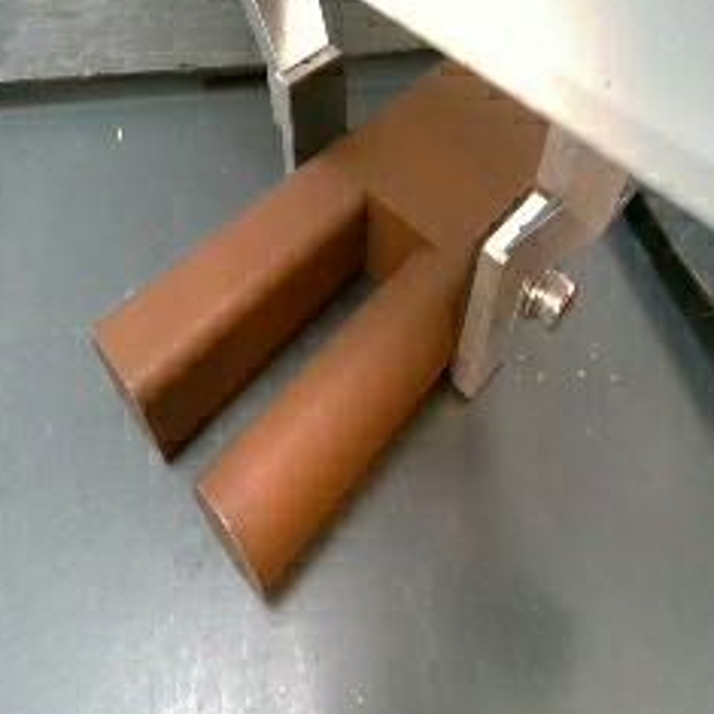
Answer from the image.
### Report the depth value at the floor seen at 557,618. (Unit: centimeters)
approx. 10.6 centimeters

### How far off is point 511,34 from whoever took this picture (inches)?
approx. 2.7 inches

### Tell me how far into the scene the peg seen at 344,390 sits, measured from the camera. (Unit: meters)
approx. 0.115 meters

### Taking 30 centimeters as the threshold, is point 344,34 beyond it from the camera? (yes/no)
no

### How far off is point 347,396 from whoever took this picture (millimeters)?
approx. 115 millimeters

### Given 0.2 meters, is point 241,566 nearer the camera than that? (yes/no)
yes

